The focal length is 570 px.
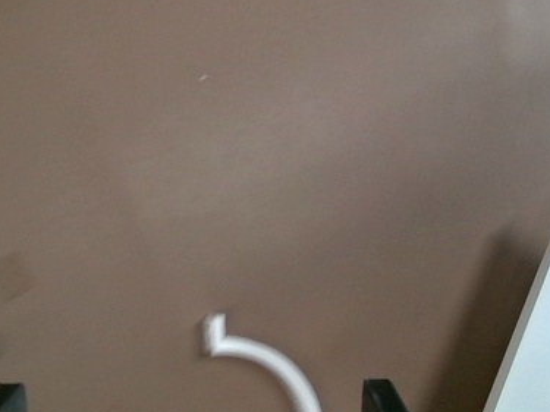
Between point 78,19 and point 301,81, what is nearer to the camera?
point 78,19

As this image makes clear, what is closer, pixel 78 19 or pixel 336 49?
pixel 78 19

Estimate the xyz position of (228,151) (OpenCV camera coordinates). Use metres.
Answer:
(-0.040, -0.046, 0.473)

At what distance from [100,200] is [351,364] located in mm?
248

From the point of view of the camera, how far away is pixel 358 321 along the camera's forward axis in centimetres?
49.6

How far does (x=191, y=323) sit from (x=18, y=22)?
0.888 feet

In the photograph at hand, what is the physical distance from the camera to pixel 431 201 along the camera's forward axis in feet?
1.774

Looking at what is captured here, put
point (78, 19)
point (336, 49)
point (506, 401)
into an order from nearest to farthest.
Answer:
point (78, 19)
point (506, 401)
point (336, 49)

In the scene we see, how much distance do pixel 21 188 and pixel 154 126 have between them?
11.3 centimetres

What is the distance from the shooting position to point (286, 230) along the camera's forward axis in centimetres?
48.3

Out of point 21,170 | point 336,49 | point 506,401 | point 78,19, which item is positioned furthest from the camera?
point 336,49

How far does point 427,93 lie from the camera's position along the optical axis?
557mm

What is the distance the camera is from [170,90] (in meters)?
0.461

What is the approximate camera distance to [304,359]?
473mm

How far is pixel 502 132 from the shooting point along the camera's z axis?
0.584 meters

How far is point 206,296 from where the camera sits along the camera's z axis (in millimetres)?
450

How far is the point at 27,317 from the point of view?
39.9 cm

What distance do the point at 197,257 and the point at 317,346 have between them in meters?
0.126

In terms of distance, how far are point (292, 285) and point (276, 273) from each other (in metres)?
0.017

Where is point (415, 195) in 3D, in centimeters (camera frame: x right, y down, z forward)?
(12.9, -1.0, 53.5)

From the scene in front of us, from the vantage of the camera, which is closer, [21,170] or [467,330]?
[21,170]

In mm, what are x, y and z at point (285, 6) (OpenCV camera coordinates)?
(9, -182, 512)

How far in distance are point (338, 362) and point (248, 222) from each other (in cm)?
13.9
